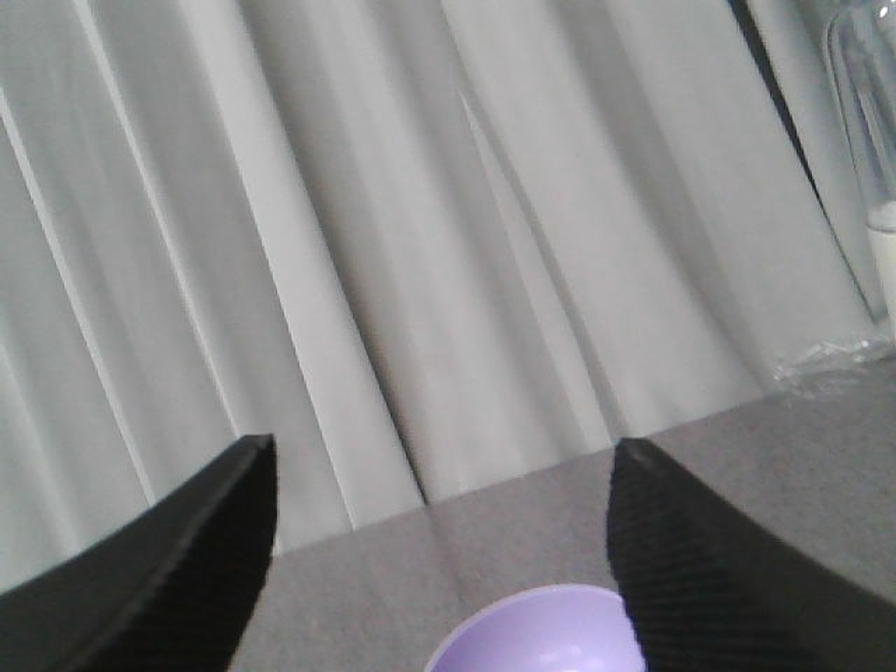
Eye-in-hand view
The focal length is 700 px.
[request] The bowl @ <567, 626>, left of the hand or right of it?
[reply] right
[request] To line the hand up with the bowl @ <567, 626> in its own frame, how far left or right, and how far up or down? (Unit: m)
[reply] right 0.076m, then down 0.263m
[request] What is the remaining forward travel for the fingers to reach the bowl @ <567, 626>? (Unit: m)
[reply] 0.233m
